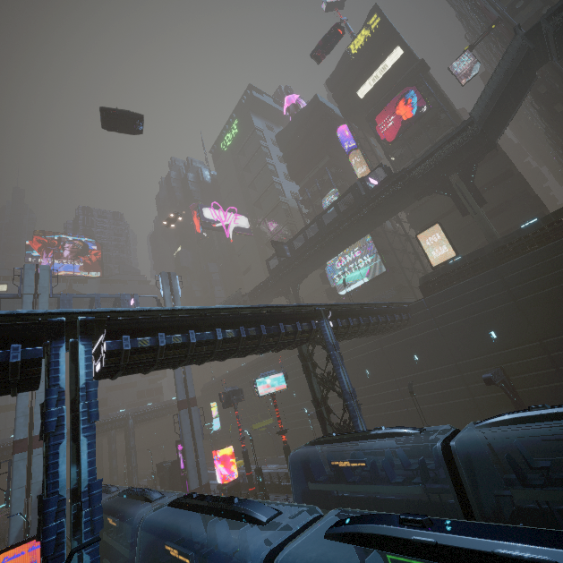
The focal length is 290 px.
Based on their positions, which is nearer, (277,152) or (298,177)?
(298,177)

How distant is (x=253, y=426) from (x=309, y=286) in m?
28.1

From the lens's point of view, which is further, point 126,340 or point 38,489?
point 38,489

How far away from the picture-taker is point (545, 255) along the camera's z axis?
20.5 meters

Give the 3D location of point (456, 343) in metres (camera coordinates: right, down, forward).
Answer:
(15.02, 5.27, 24.68)

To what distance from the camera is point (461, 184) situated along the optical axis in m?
27.3

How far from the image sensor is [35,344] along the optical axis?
376 inches

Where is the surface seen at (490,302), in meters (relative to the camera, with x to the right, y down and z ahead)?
(16.53, 1.61, 22.84)

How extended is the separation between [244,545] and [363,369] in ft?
82.2

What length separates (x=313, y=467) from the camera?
45.0 feet

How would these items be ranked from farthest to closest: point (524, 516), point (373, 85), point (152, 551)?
point (373, 85), point (152, 551), point (524, 516)

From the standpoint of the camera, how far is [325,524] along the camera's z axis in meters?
6.19

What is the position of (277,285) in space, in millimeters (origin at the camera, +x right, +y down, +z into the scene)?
(-566, 524, 45126)

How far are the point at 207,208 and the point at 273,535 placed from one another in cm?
6125

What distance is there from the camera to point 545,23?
69.1 ft

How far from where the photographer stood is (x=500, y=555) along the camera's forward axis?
3352 millimetres

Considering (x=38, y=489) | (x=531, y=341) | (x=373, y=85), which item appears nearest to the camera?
(x=531, y=341)

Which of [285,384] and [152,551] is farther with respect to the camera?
[285,384]

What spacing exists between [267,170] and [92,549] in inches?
2826

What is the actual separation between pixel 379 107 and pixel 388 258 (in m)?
22.4

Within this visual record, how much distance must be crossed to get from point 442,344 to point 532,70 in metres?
24.5

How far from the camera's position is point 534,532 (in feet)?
11.3

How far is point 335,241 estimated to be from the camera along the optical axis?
120 feet
